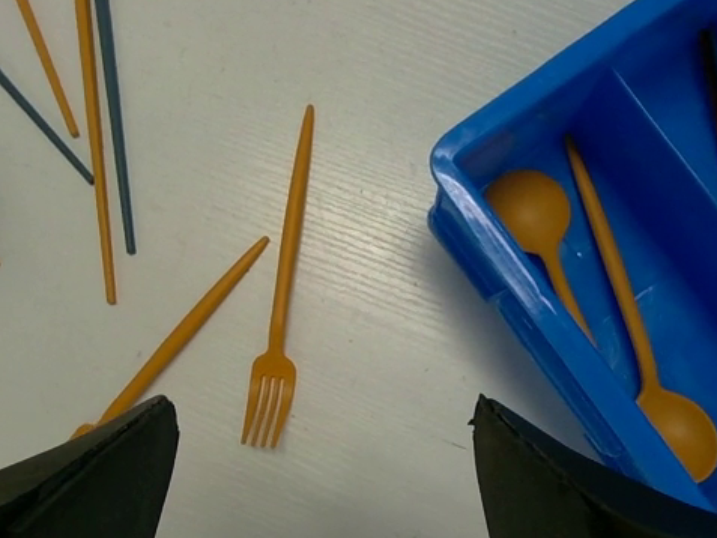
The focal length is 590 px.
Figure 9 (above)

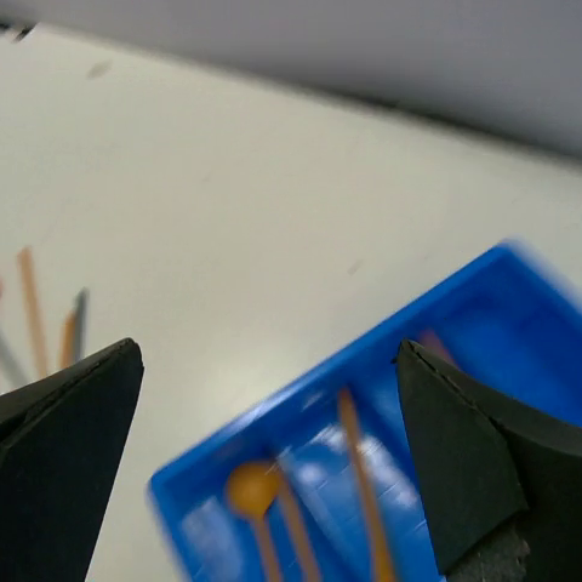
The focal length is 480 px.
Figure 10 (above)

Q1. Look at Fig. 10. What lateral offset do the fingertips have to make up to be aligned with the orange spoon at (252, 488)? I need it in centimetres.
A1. 2.4 to the left

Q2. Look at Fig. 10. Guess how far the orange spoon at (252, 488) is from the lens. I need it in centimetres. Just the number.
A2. 39.0

